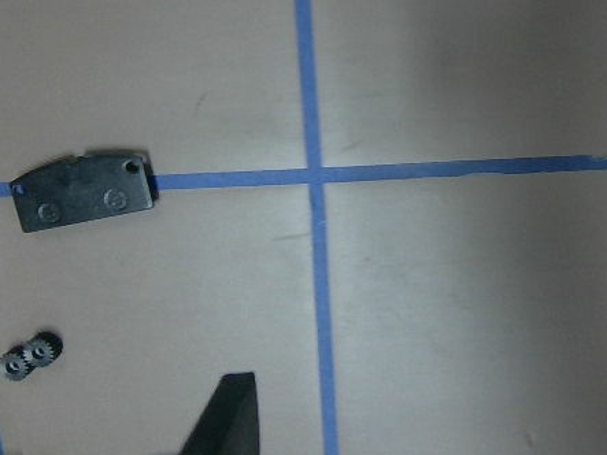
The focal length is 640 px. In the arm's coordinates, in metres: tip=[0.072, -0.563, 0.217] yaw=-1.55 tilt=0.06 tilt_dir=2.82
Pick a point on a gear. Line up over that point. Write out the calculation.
Gear: pixel (30, 357)
Spot straight below the gripper: (428, 184)
Gap right in the picture ≈ -0.257 m
Gap up in the picture ≈ -0.107 m
Picture right, in the arm's axes = (cos(yaw), sin(yaw)) = (cos(-1.55), sin(-1.55)) = (0.021, -1.000)
Picture up, in the arm's axes = (-sin(yaw), cos(yaw)) = (1.000, 0.021)
Move = gap right * picture right + gap up * picture up = -0.257 * (0.021, -1.000) + (-0.107) * (1.000, 0.021) = (-0.112, 0.255) m
Goal = tip + move = (0.072, -0.563) + (-0.112, 0.255) = (-0.040, -0.308) m
Distance to move = sqrt((-0.112)^2 + 0.255^2) = 0.279 m
Already lined up (within 0.02 m)? 0.279 >= 0.02, so no
